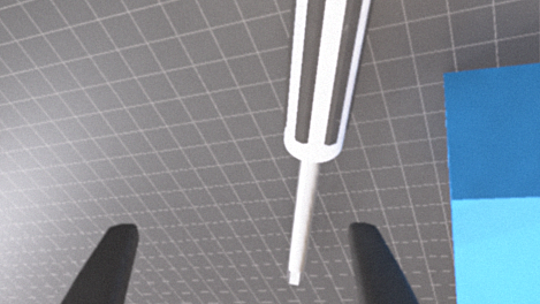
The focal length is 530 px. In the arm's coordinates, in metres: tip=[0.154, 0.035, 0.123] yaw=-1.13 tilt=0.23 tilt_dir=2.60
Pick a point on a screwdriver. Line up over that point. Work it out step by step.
Screwdriver: pixel (324, 65)
Spot straight below the gripper: (273, 122)
Error right in the image ≈ 0.016 m
Error up in the image ≈ 0.038 m
Image right, in the arm's axes = (cos(yaw), sin(yaw)) = (cos(-1.13), sin(-1.13)) = (0.427, -0.904)
Image up, in the arm's axes = (-sin(yaw), cos(yaw)) = (0.904, 0.427)
Move = error right × image right + error up × image up = 0.016 × (0.427, -0.904) + 0.038 × (0.904, 0.427) = (0.041, 0.002) m
Goal = tip + move = (0.154, 0.035) + (0.041, 0.002) = (0.195, 0.037) m
Distance to move = √(0.041² + 0.002²) = 0.041 m
Lined up to begin with (within 0.02 m)? 0.041 ≥ 0.02, so no
